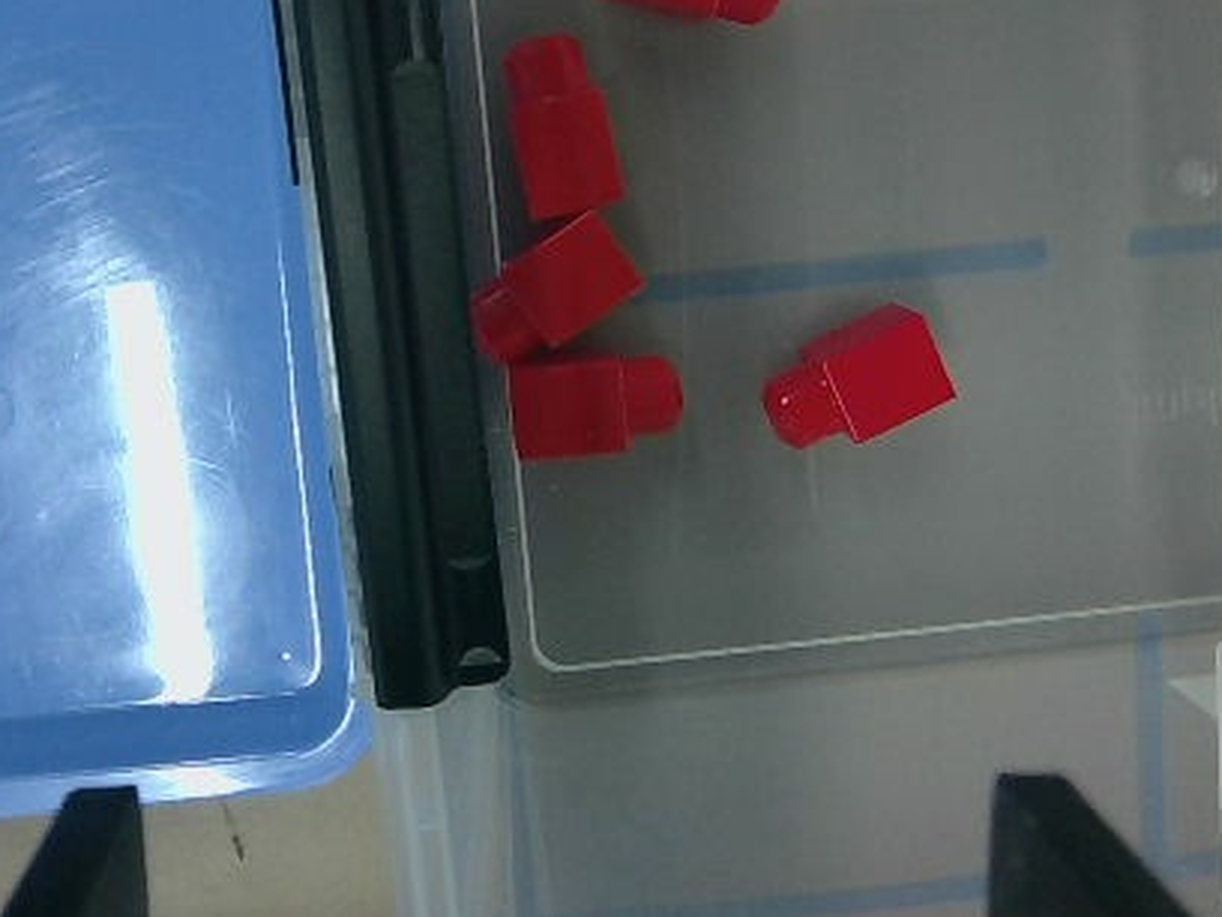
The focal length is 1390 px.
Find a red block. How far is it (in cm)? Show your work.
Pixel: (867, 379)
Edge pixels: (774, 421), (934, 345)
Size in the image = sqrt((934 - 774)^2 + (421 - 345)^2) = 177 px
Actual size ≈ 5.8 cm
Distance = focal length * actual size / size in the image = 1390 * 5.8 / 177 = 45.5 cm
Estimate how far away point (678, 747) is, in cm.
50.9
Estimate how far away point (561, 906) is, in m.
0.516
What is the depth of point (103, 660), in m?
0.503
